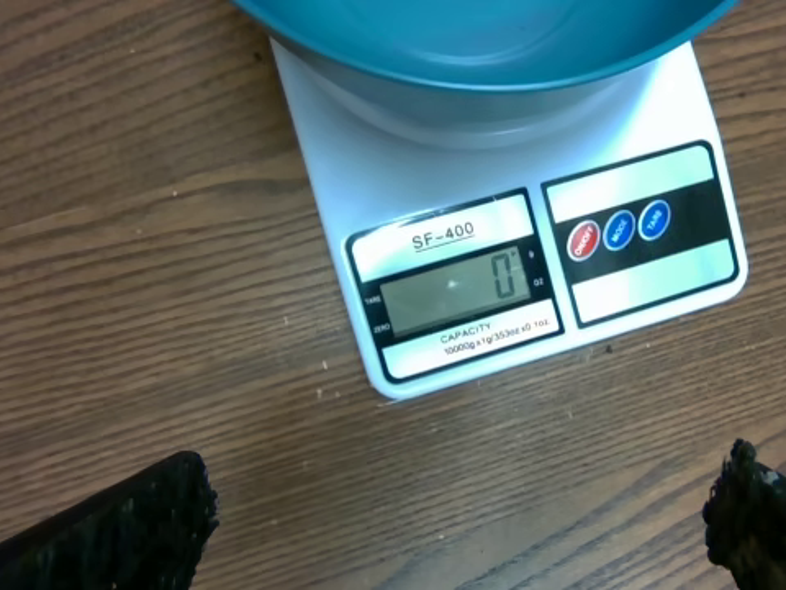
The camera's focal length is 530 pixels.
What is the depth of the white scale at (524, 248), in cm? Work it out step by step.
Physical span ≈ 15.1 cm
Edges: (324, 226), (712, 116)
Span in pixels = √((712 - 324)² + (226 - 116)²) = 403 px
Distance = focal length × physical span / span in pixels = 530 × 15.1 / 403 = 19.9 cm
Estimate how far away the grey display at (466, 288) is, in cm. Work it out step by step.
Physical span ≈ 5.2 cm
Edges: (388, 311), (525, 271)
Span in pixels = √((525 - 388)² + (311 - 271)²) = 143 px
Distance = focal length × physical span / span in pixels = 530 × 5.2 / 143 = 19.3 cm
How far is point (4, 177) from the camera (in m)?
0.20
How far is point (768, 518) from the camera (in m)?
0.08
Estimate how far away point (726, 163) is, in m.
0.22
